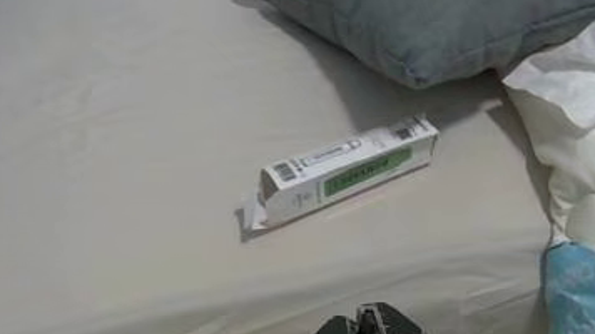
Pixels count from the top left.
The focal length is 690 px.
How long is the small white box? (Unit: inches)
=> 6.1 inches.
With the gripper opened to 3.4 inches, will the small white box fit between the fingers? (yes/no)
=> Yes.
